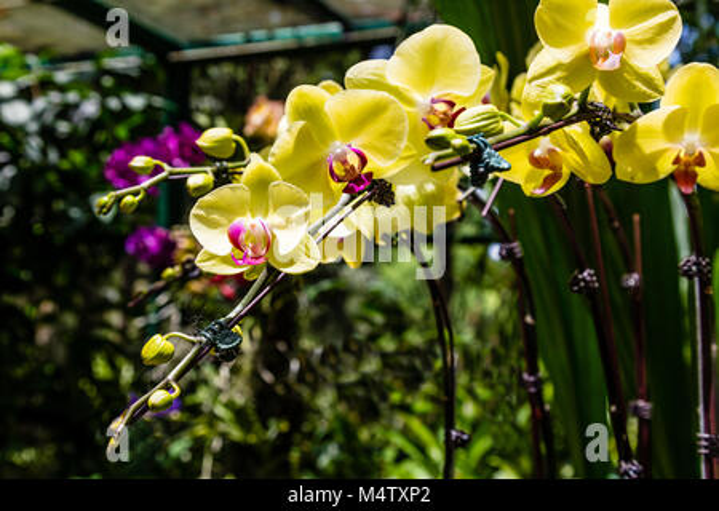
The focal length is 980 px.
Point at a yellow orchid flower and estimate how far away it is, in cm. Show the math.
Position in the image: (427, 88)
Edge pixels: (395, 182), (448, 26)
Apparent size = √((448 − 395)² + (182 − 26)²) = 165 px
Real size ≈ 12.4 cm
Distance from the camera = focal length × real size ÷ apparent size = 980 × 12.4 ÷ 165 = 73.6 cm
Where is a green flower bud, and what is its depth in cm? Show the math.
Position in the image: (480, 122)
Edge pixels: (454, 122), (502, 120)
Apparent size = √((502 − 454)² + (122 − 120)²) = 48 px
Real size ≈ 3.3 cm
Distance from the camera = focal length × real size ÷ apparent size = 980 × 3.3 ÷ 48 = 67.4 cm
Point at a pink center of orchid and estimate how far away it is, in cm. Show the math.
Position in the image: (547, 165)
Edge pixels: (547, 146), (547, 190)
Apparent size = 190 − 146 = 44 px
Real size ≈ 3.4 cm
Distance from the camera = focal length × real size ÷ apparent size = 980 × 3.4 ÷ 44 = 75.7 cm
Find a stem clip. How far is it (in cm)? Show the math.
Position in the image: (222, 340)
Edge pixels: (208, 324), (235, 356)
Apparent size = √((235 − 208)² + (356 − 324)²) = 42 px
Real size ≈ 2.7 cm
Distance from the camera = focal length × real size ÷ apparent size = 980 × 2.7 ÷ 42 = 63.0 cm
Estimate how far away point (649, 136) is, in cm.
71.1
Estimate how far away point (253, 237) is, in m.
0.692
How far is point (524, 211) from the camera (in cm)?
96.8
